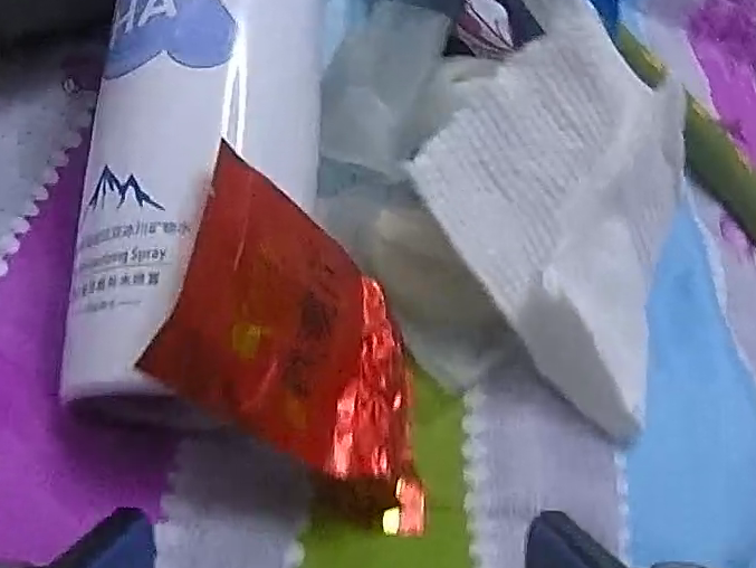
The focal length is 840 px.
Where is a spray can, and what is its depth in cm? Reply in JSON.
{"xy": [217, 10], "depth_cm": 20.5}
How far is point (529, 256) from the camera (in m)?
0.251
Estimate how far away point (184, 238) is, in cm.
18.4
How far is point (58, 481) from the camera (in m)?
0.190
